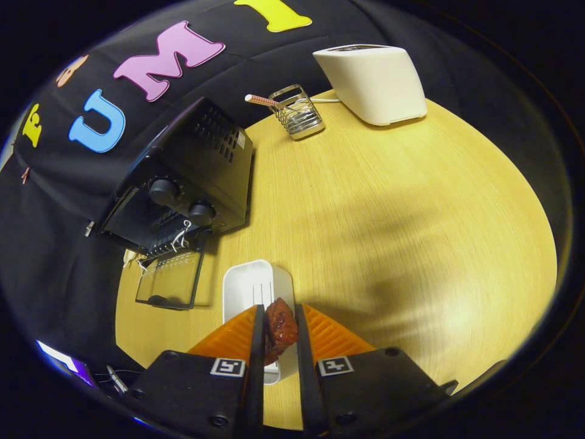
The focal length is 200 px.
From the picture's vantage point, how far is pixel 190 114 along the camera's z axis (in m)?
0.240

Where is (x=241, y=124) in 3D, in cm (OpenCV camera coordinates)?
(-17.1, -38.7, 61.1)

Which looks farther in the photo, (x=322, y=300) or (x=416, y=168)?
(x=416, y=168)

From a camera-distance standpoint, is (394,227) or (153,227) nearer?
(394,227)

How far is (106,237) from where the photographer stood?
28.9cm

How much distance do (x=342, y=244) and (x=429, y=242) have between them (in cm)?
9.8

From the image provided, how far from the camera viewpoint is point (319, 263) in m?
0.218

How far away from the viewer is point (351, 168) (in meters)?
0.276

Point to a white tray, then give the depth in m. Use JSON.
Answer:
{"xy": [248, 286], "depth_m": 0.227}

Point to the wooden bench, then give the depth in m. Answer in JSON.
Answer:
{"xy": [400, 231], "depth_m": 0.192}

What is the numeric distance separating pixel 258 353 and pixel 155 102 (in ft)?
2.692

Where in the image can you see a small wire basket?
[300,114]

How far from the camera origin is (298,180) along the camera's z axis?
1.031 feet

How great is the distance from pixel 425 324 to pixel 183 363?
0.188 metres

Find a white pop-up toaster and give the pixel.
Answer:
(373,82)

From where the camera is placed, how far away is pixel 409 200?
0.206 meters

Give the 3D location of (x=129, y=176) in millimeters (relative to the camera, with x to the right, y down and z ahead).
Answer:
(-199, -65, 181)

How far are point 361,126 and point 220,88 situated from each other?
49.0cm

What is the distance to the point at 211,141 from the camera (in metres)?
0.272

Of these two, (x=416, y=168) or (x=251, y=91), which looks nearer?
(x=416, y=168)

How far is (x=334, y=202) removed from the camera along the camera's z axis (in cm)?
25.7

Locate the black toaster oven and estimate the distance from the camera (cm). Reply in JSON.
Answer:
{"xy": [187, 177], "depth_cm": 20.7}
